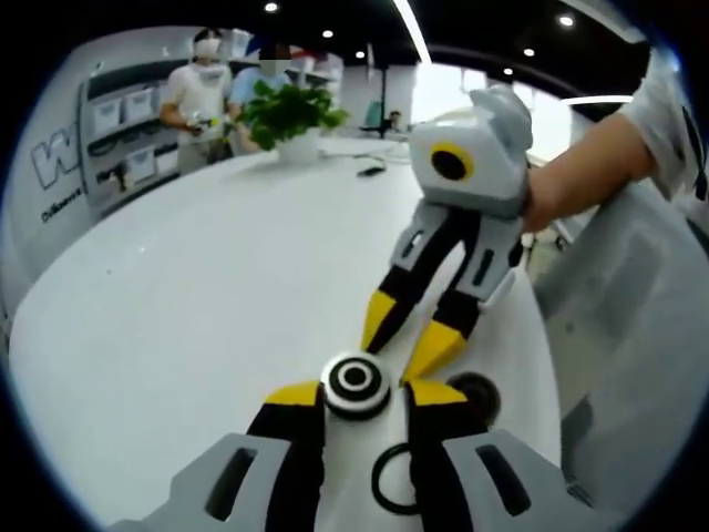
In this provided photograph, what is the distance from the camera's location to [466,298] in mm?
129

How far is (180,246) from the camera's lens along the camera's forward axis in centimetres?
28.0

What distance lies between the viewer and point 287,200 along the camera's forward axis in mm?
425

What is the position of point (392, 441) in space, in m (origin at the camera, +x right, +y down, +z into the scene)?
(0.018, 0.099, 0.111)

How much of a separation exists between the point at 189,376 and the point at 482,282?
215 millimetres

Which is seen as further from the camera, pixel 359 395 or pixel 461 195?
pixel 461 195

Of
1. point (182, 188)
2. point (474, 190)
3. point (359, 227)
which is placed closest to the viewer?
point (474, 190)

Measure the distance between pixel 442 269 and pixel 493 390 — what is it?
156mm

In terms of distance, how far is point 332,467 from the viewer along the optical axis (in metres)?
0.097

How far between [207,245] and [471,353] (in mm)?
344

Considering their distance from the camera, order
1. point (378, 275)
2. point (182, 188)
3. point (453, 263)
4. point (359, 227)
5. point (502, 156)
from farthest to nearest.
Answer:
point (182, 188) > point (359, 227) > point (453, 263) > point (378, 275) > point (502, 156)

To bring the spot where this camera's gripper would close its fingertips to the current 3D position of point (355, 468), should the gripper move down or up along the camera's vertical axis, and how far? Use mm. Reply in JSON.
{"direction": "down", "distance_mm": 50}

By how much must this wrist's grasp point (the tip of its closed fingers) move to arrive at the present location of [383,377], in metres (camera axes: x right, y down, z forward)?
(0.009, 0.004, 0.015)

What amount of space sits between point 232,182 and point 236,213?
28.8 centimetres

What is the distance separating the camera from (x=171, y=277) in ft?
0.724

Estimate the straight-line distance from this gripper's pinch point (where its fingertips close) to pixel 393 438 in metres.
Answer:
0.042

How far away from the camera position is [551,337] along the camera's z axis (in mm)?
198

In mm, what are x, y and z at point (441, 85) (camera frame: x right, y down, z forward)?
(1476, -3480, 3197)

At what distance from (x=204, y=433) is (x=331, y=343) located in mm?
118

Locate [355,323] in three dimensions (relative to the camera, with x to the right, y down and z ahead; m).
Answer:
(-0.006, 0.041, 0.188)

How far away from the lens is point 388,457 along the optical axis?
0.103m

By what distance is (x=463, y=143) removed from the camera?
108 millimetres

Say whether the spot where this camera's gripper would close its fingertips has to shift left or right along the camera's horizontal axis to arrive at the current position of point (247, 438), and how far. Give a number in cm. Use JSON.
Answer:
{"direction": "left", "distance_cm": 3.9}

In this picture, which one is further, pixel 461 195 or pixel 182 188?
pixel 182 188

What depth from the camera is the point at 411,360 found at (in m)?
0.132

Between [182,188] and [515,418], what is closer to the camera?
[515,418]

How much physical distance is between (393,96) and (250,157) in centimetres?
385.0
